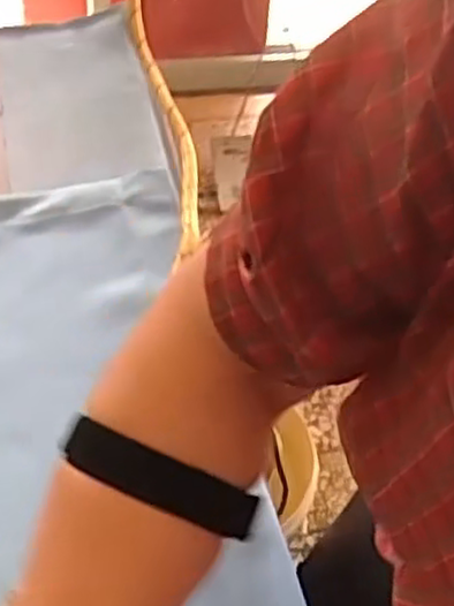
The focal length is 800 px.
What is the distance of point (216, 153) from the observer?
190.3cm

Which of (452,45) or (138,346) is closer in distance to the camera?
(452,45)

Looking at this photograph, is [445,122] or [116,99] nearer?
[445,122]

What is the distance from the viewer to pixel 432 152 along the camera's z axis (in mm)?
256

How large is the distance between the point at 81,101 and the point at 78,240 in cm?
19.0

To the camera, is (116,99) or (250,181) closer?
(250,181)

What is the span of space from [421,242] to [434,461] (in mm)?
78

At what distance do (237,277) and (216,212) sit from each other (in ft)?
5.319

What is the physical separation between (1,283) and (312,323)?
448 millimetres

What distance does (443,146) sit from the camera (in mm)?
254

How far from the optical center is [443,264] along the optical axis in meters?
0.268

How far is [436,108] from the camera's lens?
9.93 inches

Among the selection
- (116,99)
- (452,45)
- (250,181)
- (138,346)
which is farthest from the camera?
(116,99)

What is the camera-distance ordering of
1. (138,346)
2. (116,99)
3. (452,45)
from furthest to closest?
1. (116,99)
2. (138,346)
3. (452,45)

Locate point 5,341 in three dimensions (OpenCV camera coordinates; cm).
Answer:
(-17.9, 3.0, 66.5)

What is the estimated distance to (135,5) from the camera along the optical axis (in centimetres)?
86.8

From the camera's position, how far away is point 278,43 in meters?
2.101

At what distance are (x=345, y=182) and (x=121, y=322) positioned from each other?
411 mm

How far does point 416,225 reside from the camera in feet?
0.874

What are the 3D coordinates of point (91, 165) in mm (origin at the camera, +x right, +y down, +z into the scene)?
(-130, -133, 771)

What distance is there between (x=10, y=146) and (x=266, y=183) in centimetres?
55.5

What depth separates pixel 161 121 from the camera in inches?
32.11

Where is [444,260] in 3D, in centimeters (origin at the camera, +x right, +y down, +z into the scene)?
(7.3, -1.4, 26.7)
